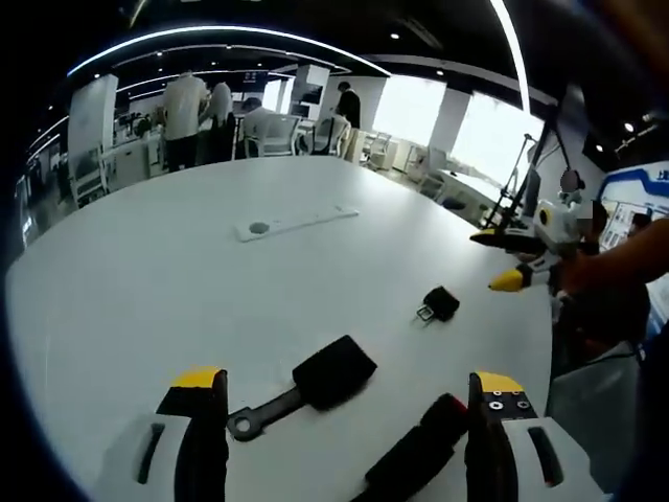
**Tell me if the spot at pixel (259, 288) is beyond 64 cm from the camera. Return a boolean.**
False

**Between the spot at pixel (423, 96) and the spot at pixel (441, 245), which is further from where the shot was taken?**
I'd go with the spot at pixel (423, 96).

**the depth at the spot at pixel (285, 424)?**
That's 16.4 cm.

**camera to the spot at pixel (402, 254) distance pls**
I'd estimate 42.9 cm.

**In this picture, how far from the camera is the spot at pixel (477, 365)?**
About 25.2 cm from the camera.

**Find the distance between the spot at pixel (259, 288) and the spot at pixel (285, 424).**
About 18.1 cm.

